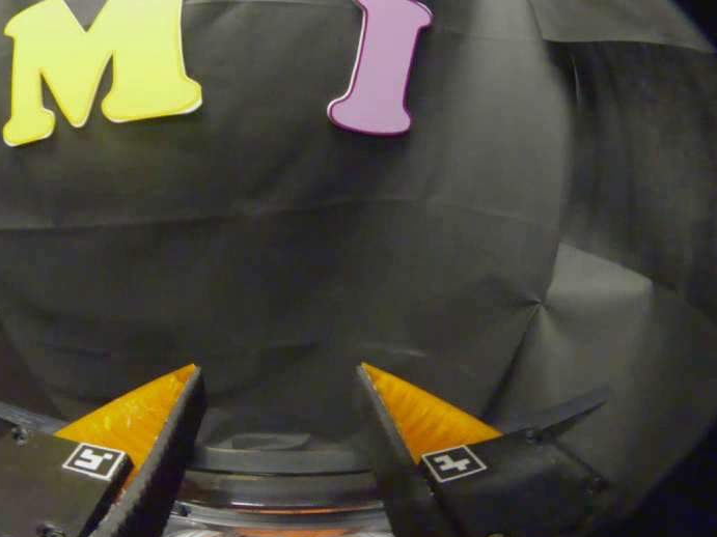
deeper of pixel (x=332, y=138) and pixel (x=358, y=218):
Pixel (x=358, y=218).
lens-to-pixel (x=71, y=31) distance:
21.1 cm.
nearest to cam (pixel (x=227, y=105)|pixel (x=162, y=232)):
Pixel (x=227, y=105).
